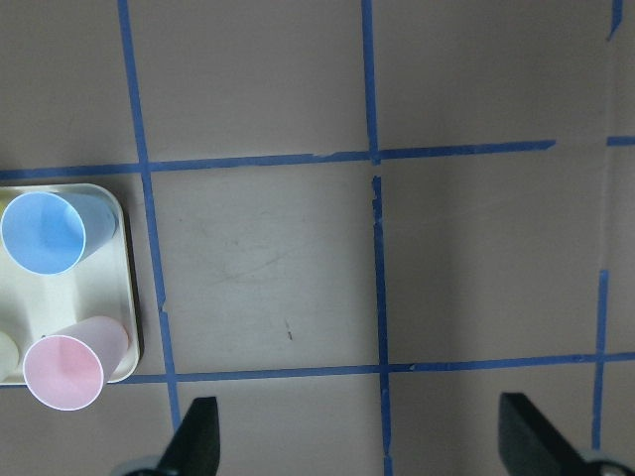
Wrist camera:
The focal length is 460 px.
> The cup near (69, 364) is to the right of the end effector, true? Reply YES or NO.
NO.
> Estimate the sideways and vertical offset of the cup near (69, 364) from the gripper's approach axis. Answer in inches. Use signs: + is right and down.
[-10.9, 4.3]
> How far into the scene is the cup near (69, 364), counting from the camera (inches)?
18.9
